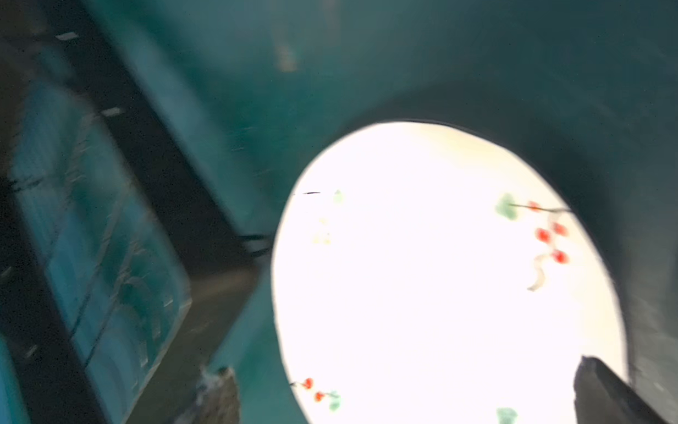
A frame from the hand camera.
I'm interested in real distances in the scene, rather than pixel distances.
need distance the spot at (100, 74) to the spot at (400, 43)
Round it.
approx. 25 cm

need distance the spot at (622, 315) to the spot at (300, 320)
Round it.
approx. 18 cm

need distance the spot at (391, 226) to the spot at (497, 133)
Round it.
approx. 8 cm

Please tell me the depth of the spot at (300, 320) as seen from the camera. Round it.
approx. 26 cm

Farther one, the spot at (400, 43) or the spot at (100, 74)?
the spot at (100, 74)

